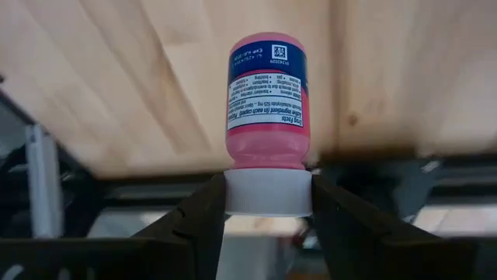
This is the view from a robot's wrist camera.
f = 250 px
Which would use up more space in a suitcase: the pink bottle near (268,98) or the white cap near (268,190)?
the pink bottle
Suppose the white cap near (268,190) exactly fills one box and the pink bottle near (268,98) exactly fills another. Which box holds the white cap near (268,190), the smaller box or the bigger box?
the smaller box
